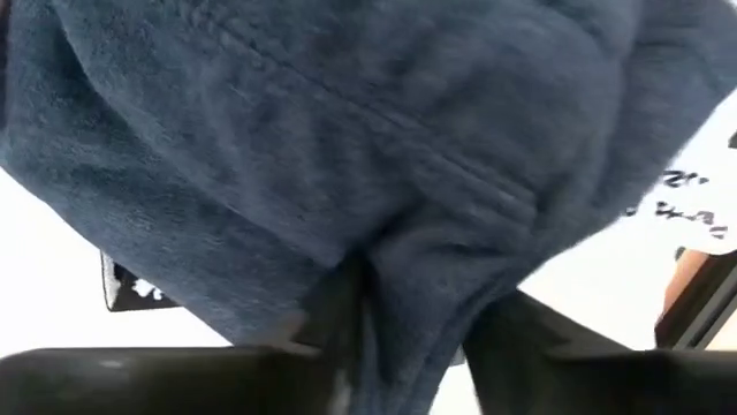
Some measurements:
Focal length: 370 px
The additional distance from the camera to the surface at (289, 225), beyond the surface at (454, 295), is 2.0 centimeters.
The surface at (289, 225) lies at a distance from the surface at (479, 62) of about 6.1 centimeters.
As the crow flies, the surface at (130, 393) to the surface at (454, 295) is 6.1 centimeters.
Between the surface at (130, 393) and the surface at (222, 43), the object deeper in the scene is the surface at (222, 43).
The estimated depth of the surface at (676, 53) from the camera is 8.2 centimeters.
